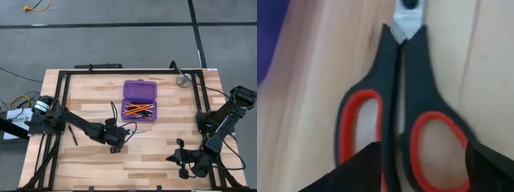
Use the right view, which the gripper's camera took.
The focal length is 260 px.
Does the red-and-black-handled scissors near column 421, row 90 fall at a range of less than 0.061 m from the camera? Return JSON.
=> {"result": false}
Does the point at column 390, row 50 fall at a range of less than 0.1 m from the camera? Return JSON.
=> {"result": false}
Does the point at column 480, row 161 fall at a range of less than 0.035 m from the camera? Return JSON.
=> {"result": false}
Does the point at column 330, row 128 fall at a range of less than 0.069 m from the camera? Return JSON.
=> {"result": false}
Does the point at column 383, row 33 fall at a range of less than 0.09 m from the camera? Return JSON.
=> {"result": false}
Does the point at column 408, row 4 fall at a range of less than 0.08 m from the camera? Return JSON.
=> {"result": false}
